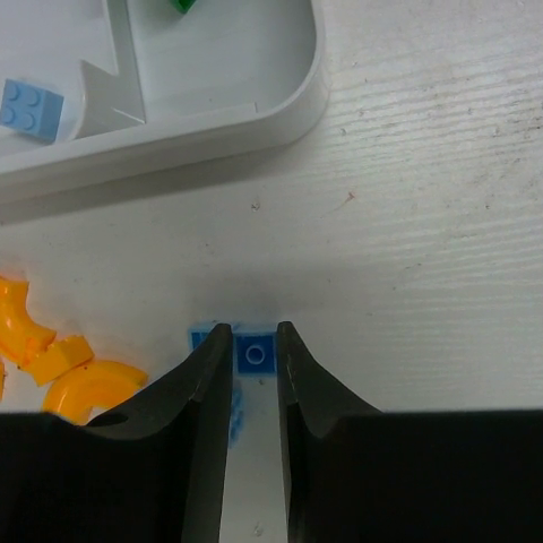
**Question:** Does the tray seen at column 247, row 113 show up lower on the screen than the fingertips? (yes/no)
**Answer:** no

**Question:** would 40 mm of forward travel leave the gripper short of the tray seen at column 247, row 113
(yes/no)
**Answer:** no

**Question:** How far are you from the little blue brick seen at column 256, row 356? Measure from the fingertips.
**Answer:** approximately 1.5 cm

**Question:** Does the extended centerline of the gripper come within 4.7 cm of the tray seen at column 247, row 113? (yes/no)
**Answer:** no

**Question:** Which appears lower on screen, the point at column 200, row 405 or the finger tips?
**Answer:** the point at column 200, row 405

